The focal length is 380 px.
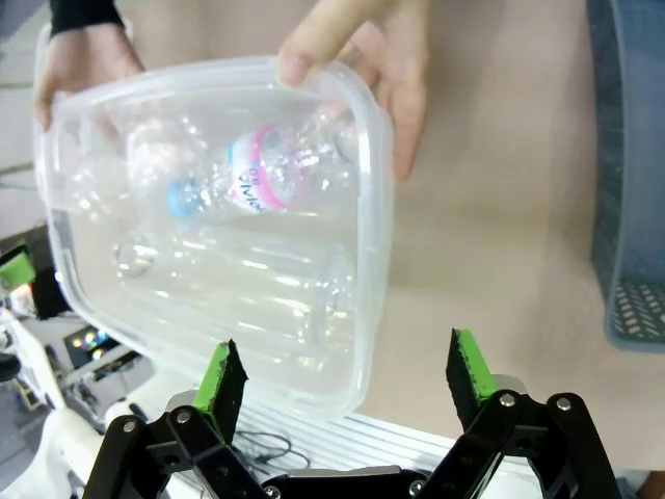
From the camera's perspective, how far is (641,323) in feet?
0.739

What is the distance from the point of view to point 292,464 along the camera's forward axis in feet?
2.723

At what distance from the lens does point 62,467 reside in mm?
600

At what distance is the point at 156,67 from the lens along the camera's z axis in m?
0.470

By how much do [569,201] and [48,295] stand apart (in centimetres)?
191.1

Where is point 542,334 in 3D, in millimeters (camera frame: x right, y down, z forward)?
(220, 80, 350)

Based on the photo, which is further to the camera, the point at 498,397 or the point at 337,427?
the point at 337,427

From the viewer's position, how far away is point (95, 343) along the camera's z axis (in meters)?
2.100

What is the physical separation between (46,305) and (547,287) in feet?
6.197

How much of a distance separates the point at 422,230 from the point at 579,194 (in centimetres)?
16.3

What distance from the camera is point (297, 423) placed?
2.530 ft

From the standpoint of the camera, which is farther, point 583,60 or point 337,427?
point 337,427

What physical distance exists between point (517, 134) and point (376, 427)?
22.93 inches

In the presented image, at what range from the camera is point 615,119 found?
8.57 inches

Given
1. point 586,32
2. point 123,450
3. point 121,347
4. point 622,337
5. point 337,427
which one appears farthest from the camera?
point 121,347

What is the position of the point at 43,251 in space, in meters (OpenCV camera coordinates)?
(-1.525, -0.034, 1.582)

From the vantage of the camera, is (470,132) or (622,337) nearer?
(622,337)

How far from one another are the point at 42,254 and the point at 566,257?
2.100 metres

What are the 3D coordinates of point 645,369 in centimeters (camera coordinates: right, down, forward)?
(34.6, 12.4, 30.1)

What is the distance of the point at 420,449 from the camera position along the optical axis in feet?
2.134

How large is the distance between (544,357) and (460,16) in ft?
1.172

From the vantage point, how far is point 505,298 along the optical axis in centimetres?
35.9

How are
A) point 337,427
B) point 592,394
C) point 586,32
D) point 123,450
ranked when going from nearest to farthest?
1. point 123,450
2. point 586,32
3. point 592,394
4. point 337,427
